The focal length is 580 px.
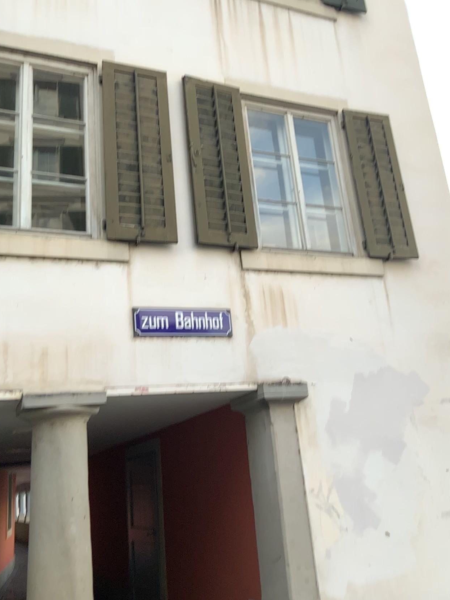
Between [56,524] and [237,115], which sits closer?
[56,524]

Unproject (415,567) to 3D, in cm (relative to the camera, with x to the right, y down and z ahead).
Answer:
(143, 200, 431)

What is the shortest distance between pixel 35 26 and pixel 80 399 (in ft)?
9.88

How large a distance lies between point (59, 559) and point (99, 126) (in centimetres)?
301

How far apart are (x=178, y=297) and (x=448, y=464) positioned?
103 inches

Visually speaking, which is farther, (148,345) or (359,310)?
(359,310)

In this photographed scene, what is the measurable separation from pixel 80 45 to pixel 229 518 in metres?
4.00

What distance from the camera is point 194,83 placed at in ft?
16.2

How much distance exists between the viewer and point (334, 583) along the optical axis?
4.03m

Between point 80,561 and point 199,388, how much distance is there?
51.8 inches

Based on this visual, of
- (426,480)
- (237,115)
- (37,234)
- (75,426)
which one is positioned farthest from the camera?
(237,115)

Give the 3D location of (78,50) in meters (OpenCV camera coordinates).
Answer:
(-1.16, -1.96, 4.55)

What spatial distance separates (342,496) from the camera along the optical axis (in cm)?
427

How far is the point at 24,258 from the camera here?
388cm

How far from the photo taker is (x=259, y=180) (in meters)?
4.98

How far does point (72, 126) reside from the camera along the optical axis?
4512mm

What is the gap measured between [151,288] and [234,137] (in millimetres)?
1593

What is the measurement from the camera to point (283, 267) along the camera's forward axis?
4.71 m

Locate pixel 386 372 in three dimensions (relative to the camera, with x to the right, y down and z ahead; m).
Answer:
(1.34, 0.60, 4.78)

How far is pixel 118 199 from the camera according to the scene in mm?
4248

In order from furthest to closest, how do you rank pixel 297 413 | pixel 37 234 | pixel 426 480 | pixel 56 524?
pixel 426 480 → pixel 297 413 → pixel 37 234 → pixel 56 524

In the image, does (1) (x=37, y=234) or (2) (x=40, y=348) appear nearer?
(2) (x=40, y=348)

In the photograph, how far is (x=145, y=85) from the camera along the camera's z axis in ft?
15.3
